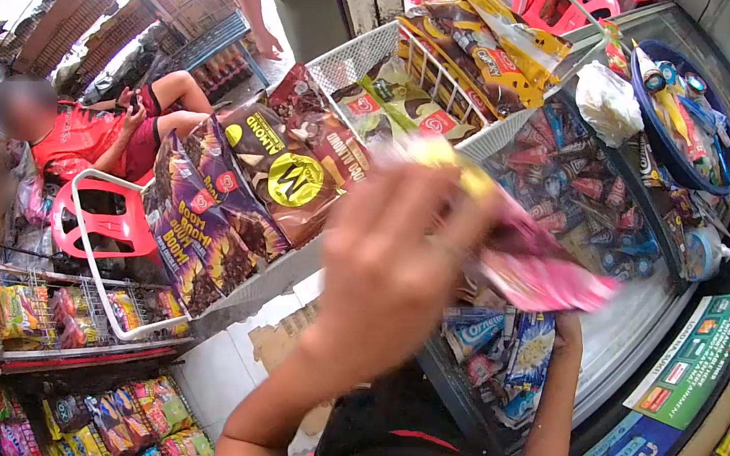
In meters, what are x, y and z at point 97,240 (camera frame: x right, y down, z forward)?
(-1.320, 0.042, 1.134)

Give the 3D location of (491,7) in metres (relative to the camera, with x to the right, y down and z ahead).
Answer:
(0.144, -0.247, 0.266)

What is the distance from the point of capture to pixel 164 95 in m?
1.171

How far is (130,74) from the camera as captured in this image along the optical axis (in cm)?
129.0

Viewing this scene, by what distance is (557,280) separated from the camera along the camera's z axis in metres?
0.131

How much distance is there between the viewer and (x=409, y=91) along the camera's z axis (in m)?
0.386

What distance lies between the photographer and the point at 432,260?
135 mm

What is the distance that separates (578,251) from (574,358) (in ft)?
1.490

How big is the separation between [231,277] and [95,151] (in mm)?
1307

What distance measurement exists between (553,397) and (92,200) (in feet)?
5.849

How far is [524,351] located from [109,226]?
1.473m

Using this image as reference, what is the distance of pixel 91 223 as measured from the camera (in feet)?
3.068

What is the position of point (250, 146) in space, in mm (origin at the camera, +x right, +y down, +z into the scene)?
(-111, -80, 285)

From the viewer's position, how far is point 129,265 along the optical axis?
4.007 feet

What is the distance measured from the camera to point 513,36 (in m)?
0.258

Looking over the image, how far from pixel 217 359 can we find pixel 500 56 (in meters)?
1.609

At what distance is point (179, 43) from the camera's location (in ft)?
4.389
